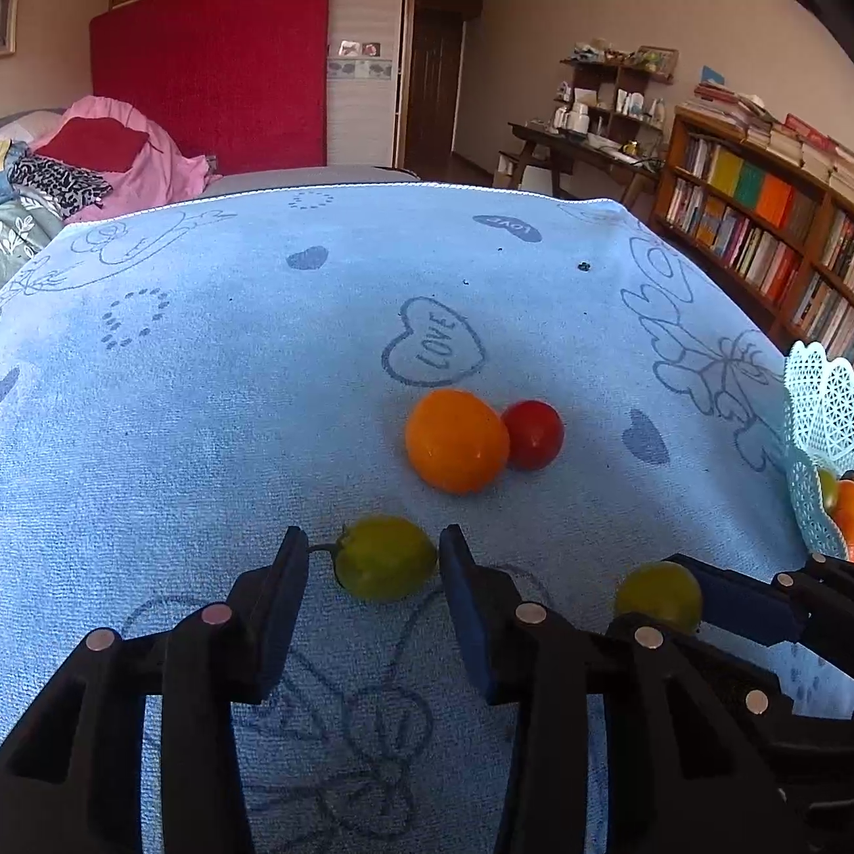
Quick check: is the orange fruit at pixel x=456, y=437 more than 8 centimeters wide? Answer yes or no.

No

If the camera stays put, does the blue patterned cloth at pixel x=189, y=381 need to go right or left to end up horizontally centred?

Right

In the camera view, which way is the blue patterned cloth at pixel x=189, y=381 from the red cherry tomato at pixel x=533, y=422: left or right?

Left

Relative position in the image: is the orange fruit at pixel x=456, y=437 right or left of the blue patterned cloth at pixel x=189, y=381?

Right

